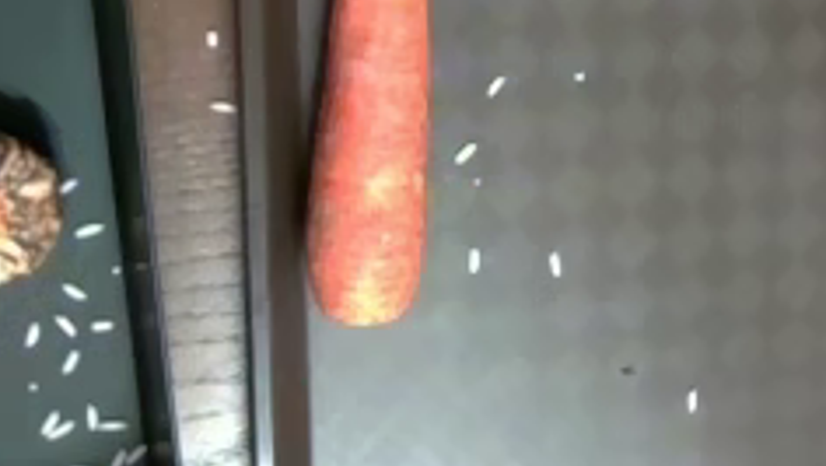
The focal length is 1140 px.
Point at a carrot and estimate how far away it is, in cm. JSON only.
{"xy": [372, 141], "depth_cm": 27.6}
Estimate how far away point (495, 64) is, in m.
0.30
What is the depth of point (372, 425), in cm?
30.6
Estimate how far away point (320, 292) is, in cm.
28.3
